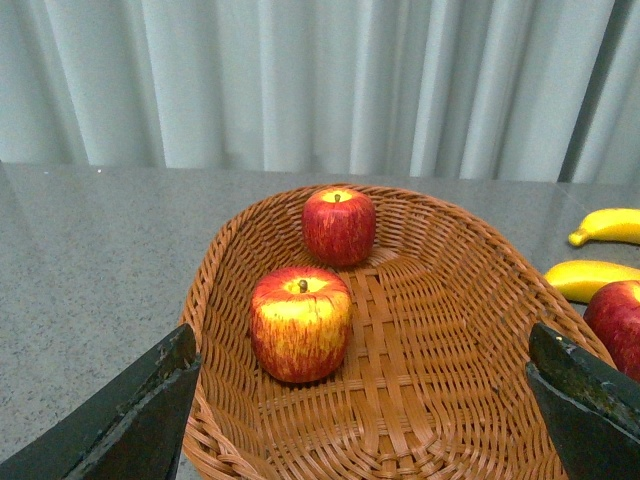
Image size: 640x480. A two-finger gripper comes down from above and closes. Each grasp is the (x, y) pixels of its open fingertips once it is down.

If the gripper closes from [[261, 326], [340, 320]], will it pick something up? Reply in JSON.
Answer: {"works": false, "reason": "too_narrow"}

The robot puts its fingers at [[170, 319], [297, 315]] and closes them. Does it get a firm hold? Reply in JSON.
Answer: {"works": false, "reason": "finger_hits_object"}

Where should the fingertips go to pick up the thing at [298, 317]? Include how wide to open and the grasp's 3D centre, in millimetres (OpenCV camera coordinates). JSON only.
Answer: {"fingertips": [[235, 327], [365, 319]], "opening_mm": 87, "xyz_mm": [-12, 52, 268]}

